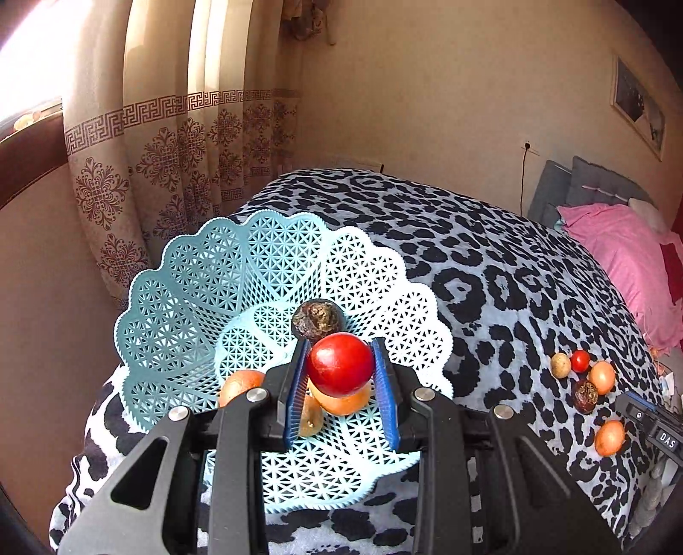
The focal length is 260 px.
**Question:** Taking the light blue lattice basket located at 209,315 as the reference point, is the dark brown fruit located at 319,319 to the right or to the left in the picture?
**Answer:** Right.

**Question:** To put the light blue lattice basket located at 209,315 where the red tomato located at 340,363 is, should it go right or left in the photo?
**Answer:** Right.

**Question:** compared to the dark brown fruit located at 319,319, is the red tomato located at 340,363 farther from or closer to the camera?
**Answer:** Closer.

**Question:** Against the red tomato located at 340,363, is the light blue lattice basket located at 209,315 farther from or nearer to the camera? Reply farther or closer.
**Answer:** Farther.

